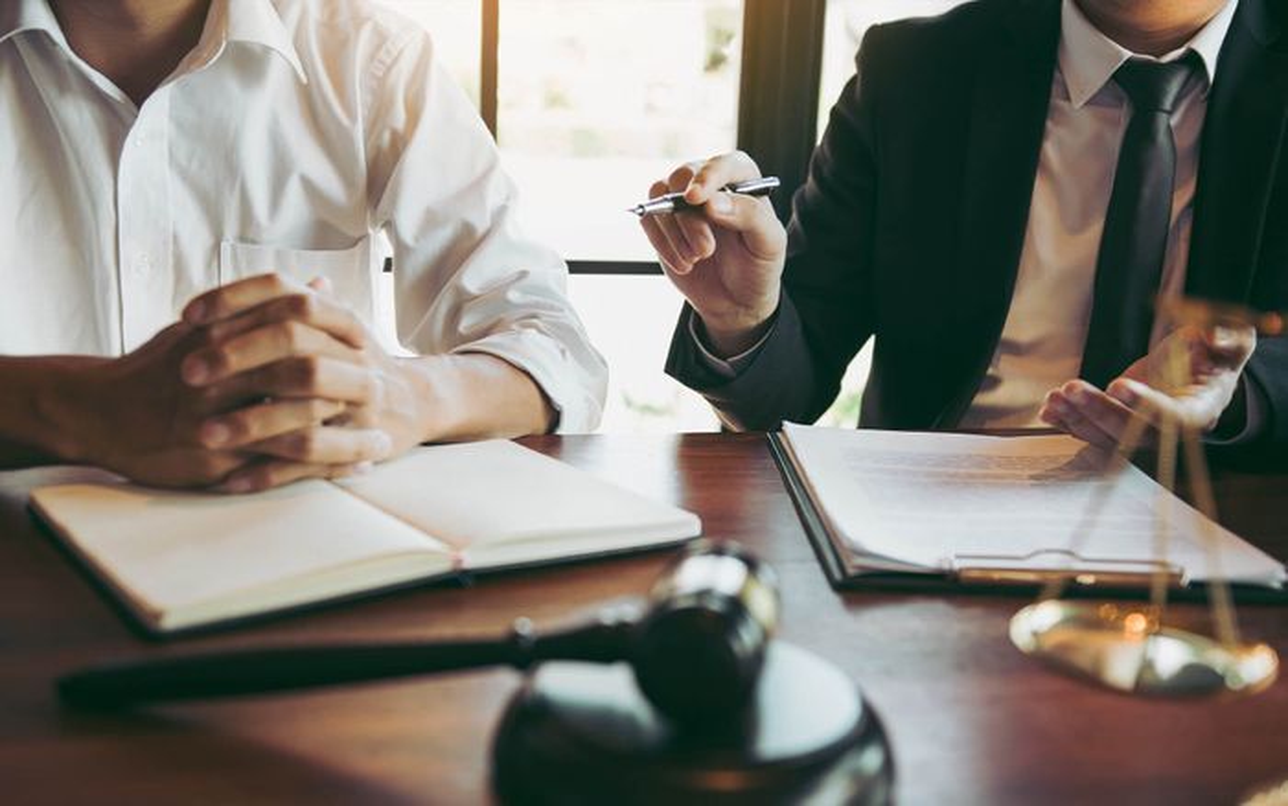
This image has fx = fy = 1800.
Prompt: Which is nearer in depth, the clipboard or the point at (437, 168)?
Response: clipboard

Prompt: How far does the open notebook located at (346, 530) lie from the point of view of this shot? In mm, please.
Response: 756

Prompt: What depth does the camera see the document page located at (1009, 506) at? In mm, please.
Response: 860

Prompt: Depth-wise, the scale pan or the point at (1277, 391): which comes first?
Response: scale pan

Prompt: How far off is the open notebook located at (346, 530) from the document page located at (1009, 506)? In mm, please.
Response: 317

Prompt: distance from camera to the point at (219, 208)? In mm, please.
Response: 1165

